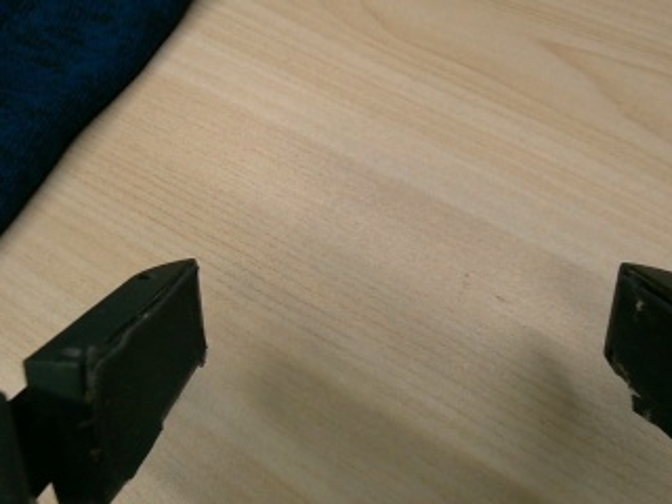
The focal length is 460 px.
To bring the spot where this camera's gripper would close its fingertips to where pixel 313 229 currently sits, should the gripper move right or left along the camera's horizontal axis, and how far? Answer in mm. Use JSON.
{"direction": "left", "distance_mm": 21}

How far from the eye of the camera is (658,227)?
120 millimetres

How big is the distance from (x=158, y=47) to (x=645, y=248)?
166 millimetres

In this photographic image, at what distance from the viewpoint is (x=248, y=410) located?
11.2cm

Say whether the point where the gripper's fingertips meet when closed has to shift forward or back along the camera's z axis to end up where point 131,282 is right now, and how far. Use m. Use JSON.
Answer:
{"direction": "back", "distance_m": 0.031}

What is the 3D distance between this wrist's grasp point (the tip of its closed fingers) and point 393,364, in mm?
22

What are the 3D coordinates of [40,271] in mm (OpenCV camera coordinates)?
(-82, 6, 132)

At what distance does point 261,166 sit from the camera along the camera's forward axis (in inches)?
5.45

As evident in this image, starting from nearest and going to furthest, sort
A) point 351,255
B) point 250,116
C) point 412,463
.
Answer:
1. point 412,463
2. point 351,255
3. point 250,116

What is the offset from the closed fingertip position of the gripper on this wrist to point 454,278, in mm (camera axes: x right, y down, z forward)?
(16, 1, 8)

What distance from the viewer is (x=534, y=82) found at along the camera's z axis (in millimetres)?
142

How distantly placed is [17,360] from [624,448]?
15.1 cm

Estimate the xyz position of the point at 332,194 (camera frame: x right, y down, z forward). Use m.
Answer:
(-0.001, -0.017, 0.133)

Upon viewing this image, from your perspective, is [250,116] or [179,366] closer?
[179,366]

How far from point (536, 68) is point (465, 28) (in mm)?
28

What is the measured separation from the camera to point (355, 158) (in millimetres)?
137

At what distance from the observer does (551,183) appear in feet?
0.419

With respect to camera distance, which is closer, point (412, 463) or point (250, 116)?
point (412, 463)

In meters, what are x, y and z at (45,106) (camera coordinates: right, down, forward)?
(-0.089, -0.045, 0.145)

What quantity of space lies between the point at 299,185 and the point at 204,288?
3.9cm

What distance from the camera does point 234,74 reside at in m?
0.153

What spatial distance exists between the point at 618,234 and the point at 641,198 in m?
0.014

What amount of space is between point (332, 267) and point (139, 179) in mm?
66

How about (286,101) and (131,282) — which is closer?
(131,282)

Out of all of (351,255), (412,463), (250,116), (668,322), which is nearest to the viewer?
(668,322)

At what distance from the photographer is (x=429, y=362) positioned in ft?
0.368

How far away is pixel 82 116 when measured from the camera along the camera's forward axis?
0.148m
